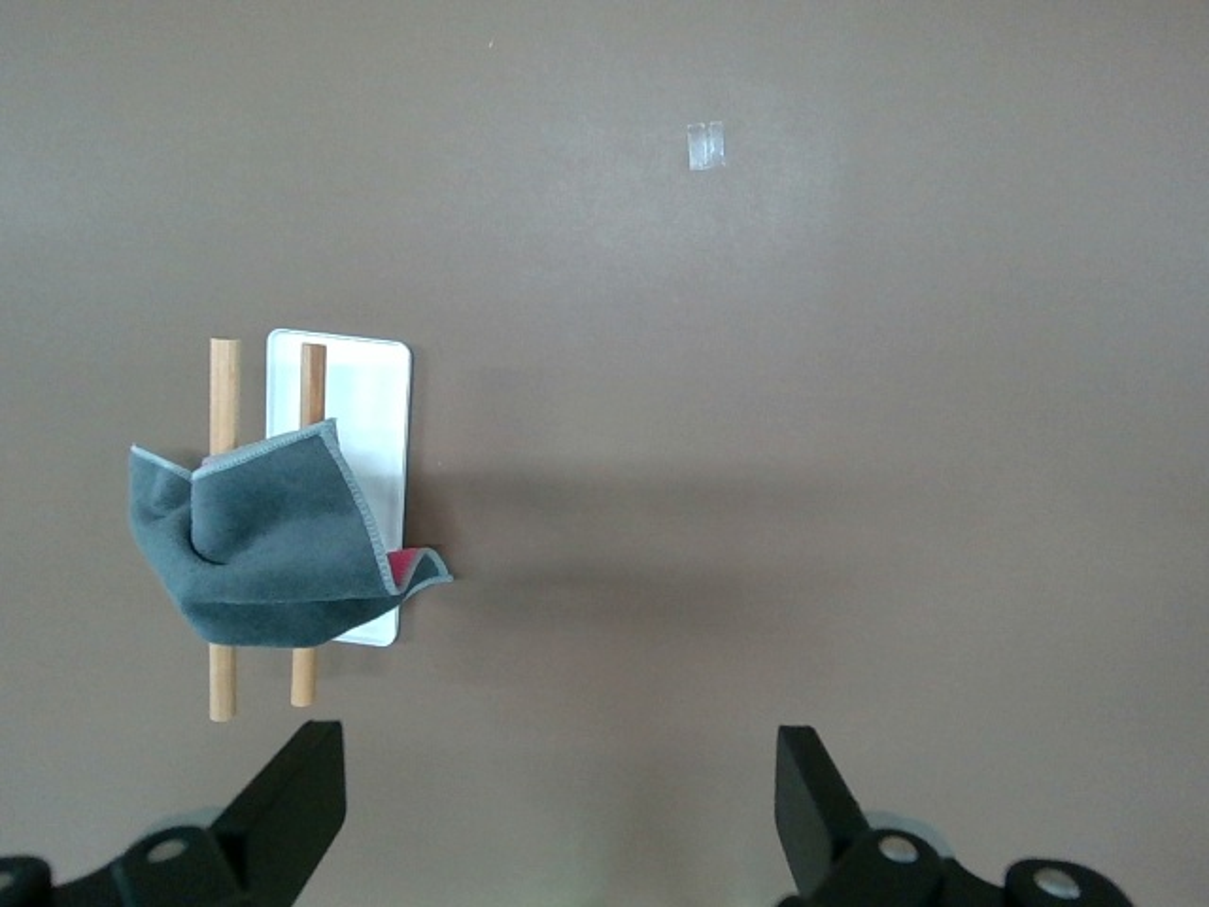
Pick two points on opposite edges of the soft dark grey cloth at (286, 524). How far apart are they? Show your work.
Physical size ≈ 13.3 cm
Opposite edges: (275, 437), (303, 644)
Apparent size = √((303 − 275)² + (644 − 437)²) = 209 px
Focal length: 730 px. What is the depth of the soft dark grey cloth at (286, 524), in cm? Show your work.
Distance from the camera = focal length × physical size ÷ apparent size = 730 × 13.3 ÷ 209 = 46.5 cm
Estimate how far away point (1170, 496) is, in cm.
54.2
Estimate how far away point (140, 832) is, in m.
0.639
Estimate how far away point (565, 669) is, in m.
0.591
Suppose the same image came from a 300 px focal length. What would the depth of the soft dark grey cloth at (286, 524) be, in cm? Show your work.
Distance from the camera = focal length × physical size ÷ apparent size = 300 × 13.3 ÷ 209 = 19.1 cm
